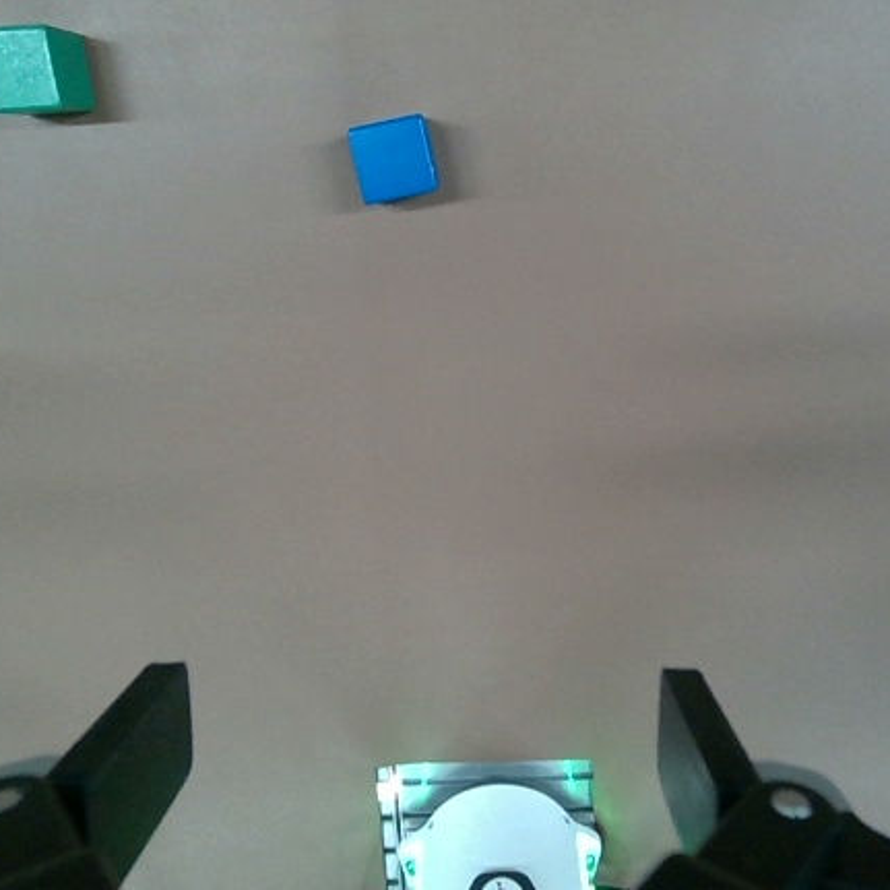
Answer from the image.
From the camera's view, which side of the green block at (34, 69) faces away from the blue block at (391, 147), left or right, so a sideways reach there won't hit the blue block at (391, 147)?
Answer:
Left.
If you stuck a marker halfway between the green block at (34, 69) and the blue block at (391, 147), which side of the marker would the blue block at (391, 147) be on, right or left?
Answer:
Right.
